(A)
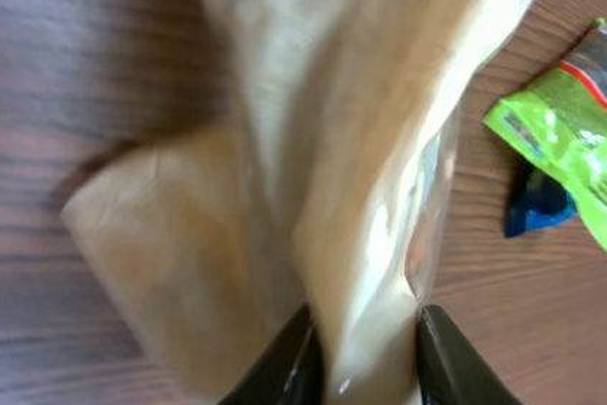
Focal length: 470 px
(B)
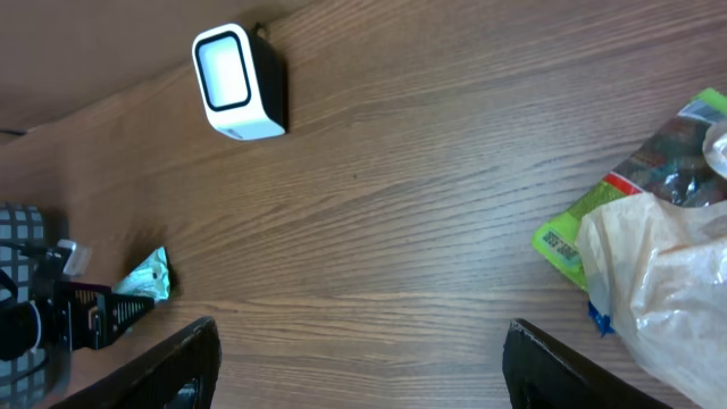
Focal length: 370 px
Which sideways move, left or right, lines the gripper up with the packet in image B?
right
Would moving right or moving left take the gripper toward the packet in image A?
right
